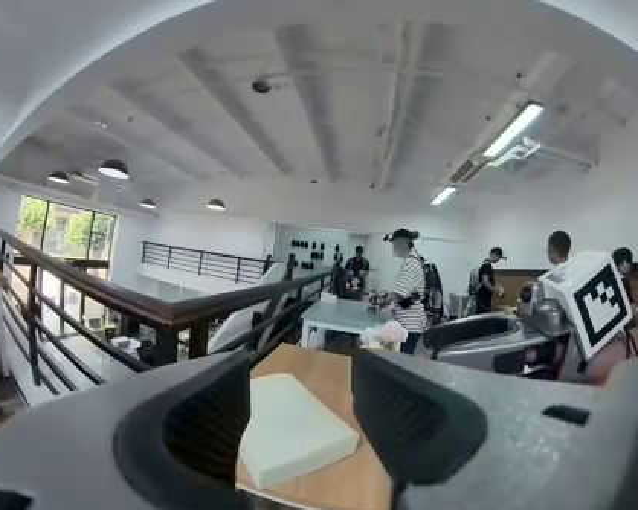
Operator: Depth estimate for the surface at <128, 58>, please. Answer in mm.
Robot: 755 mm
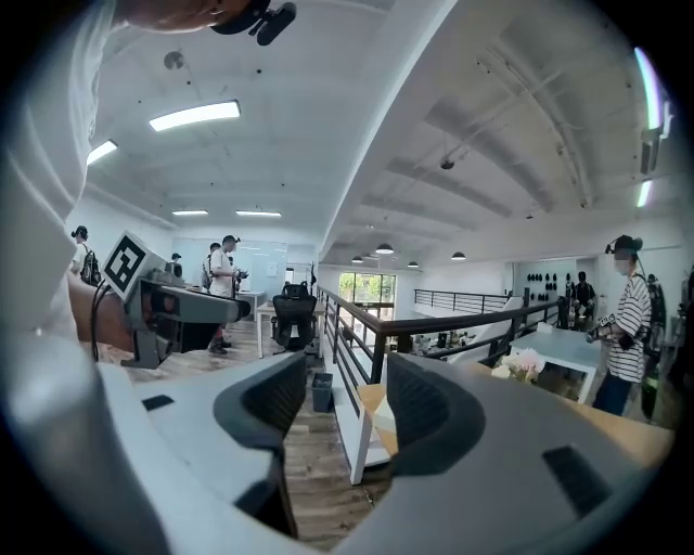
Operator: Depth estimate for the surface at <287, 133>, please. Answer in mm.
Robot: 2267 mm
